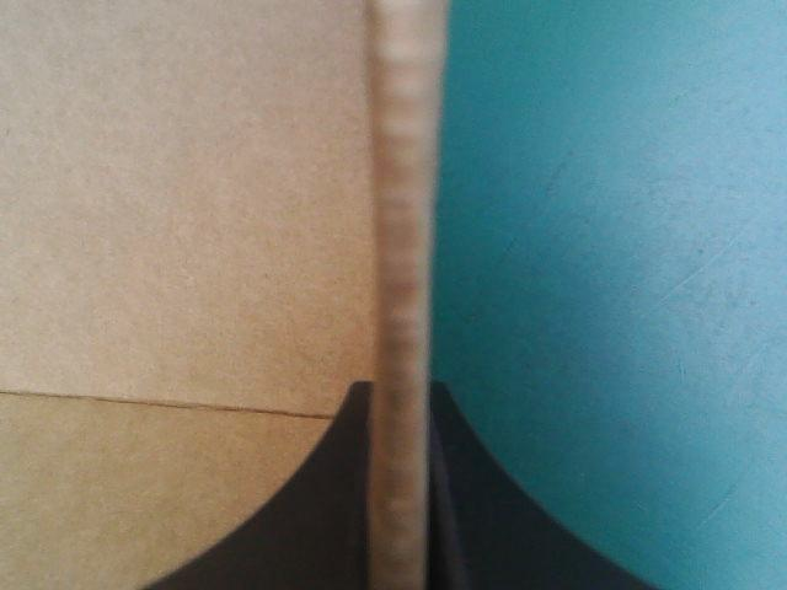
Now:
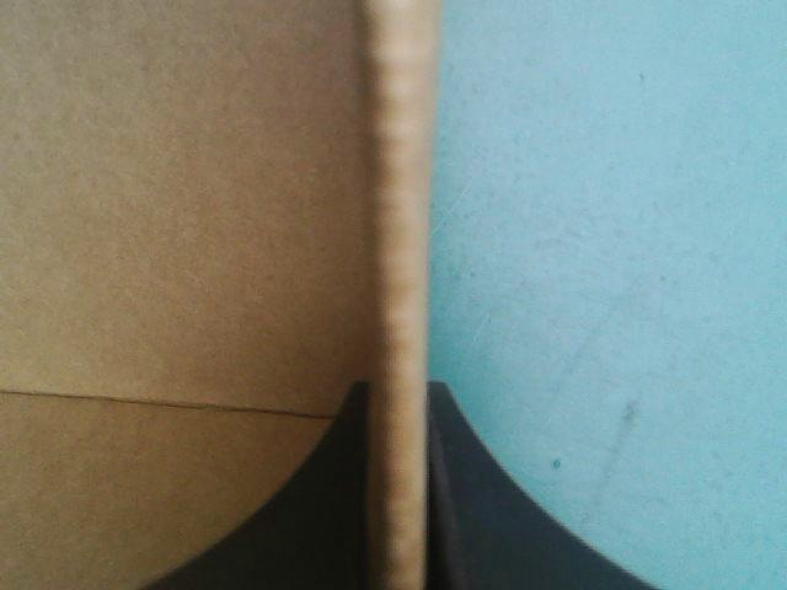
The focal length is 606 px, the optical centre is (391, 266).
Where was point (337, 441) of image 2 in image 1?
on the gripper
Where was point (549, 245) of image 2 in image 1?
out of view
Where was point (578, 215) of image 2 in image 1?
out of view
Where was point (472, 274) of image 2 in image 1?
[753, 296]
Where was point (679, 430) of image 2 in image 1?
out of view
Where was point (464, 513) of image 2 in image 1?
on the gripper
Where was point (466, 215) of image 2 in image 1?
[752, 238]
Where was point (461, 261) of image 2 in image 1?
[742, 282]
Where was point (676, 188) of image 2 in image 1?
out of view
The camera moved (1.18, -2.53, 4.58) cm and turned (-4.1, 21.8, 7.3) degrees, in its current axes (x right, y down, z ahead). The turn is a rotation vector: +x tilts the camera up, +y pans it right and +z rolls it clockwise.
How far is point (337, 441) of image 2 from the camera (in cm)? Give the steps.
Match in image 1: it moves with the camera, so can't triangulate
Estimated depth ≈ 9.4 cm
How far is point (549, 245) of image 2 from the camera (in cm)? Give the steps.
Match in image 1: out of view, so can't triangulate
Estimated depth ≈ 27.3 cm
